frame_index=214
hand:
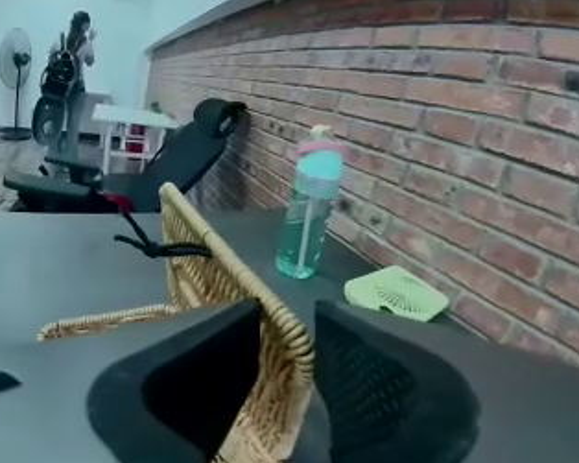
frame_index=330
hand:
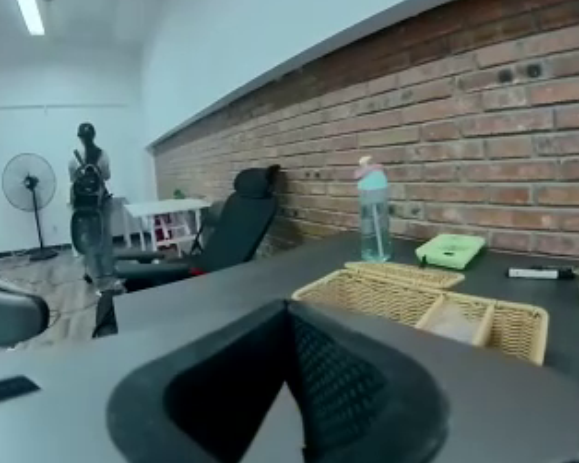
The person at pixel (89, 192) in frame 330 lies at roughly 93.0 inches from the camera.
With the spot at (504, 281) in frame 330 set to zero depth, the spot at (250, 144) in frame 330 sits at 41.2 inches.
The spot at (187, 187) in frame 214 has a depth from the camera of 35.2 inches.
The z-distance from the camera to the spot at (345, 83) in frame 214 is 25.1 inches.
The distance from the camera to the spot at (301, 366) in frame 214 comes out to 4.4 inches.
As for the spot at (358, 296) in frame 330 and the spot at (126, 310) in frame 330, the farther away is the spot at (126, 310) in frame 330.
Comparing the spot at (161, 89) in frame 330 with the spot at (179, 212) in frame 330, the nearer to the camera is the spot at (179, 212) in frame 330.
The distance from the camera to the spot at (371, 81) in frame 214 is 22.7 inches.
